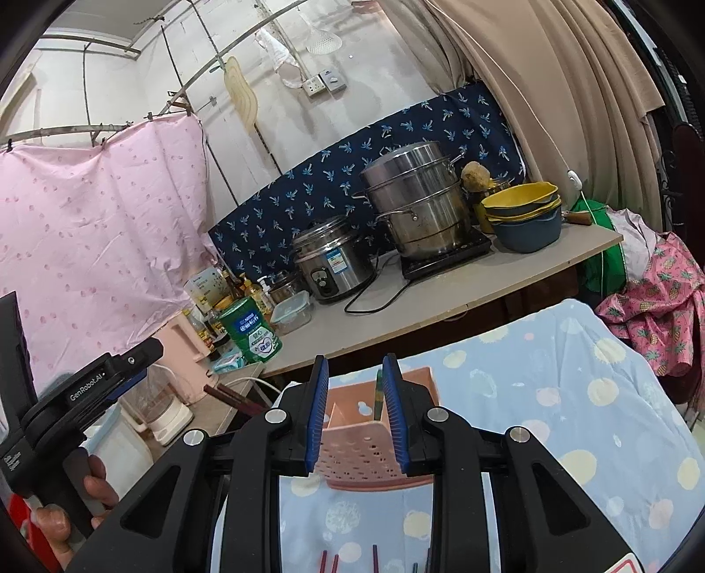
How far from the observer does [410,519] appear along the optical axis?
0.23m

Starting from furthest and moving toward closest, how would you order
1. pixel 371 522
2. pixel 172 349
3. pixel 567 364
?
1. pixel 172 349
2. pixel 567 364
3. pixel 371 522

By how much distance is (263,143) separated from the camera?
110.3cm

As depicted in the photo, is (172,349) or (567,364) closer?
(567,364)

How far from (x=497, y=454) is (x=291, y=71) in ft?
3.79

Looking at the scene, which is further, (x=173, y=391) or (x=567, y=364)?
(x=173, y=391)

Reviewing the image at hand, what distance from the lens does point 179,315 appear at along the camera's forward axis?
64.4cm

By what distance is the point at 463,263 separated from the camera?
2.469ft

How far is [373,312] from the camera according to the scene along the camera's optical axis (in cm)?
74.4

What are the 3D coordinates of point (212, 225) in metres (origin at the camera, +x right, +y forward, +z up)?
(-0.740, 1.253, 0.369)

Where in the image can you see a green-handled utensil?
[378, 392]

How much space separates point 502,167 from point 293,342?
962 millimetres

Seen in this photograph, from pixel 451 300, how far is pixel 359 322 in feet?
0.83

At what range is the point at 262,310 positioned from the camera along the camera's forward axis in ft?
3.57

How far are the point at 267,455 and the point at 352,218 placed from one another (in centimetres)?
111.5

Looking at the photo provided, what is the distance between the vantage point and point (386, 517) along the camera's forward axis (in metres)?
0.25

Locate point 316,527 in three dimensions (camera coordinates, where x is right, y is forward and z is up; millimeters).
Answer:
(-50, 262, -305)

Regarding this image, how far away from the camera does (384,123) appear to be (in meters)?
0.92
